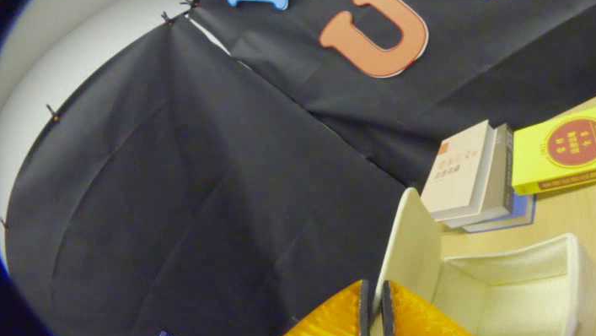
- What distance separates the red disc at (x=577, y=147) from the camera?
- 0.295 meters
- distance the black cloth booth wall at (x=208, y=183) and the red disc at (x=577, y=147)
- 1.092 meters
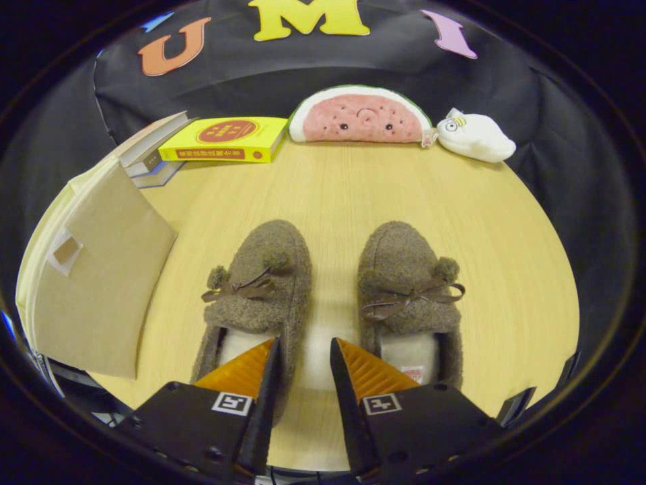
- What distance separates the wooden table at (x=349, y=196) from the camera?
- 0.309 meters
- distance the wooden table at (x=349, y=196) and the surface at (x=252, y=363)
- 0.272 meters
